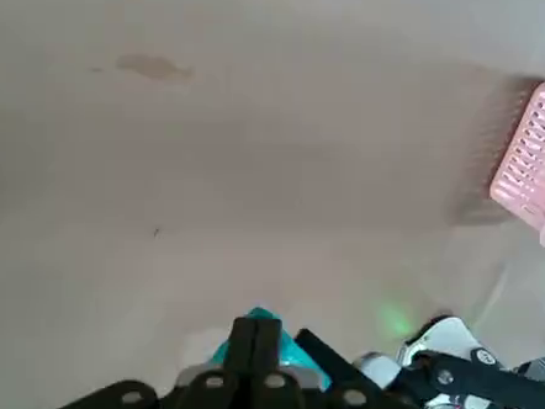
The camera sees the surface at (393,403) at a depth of 10 cm.
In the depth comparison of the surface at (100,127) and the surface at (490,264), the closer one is the surface at (100,127).
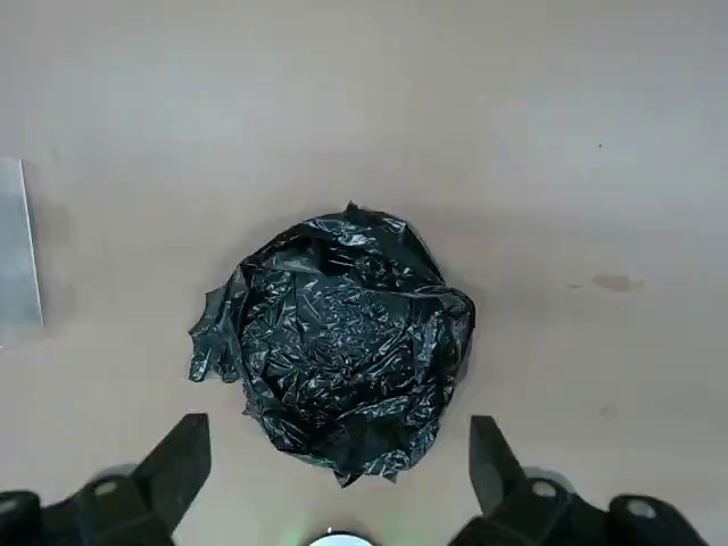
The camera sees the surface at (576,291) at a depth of 63 cm.
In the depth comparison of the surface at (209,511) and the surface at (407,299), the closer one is the surface at (407,299).
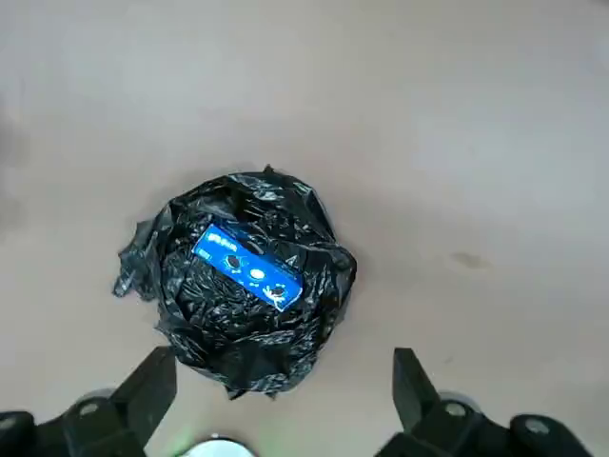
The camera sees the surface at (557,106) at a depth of 61 cm.
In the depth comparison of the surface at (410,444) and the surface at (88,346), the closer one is the surface at (410,444).
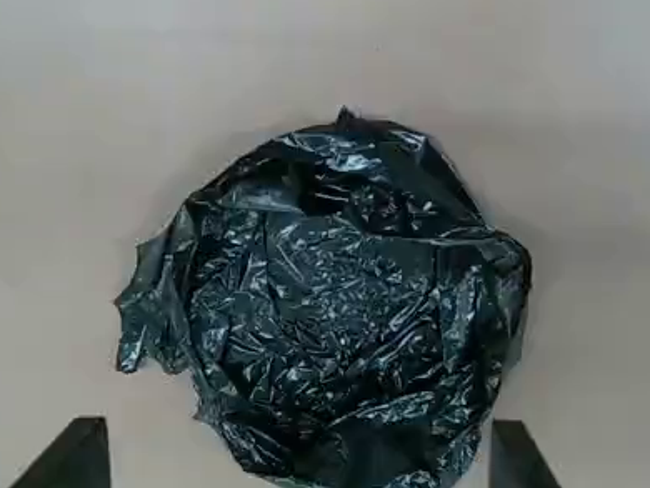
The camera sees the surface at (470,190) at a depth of 60 cm.
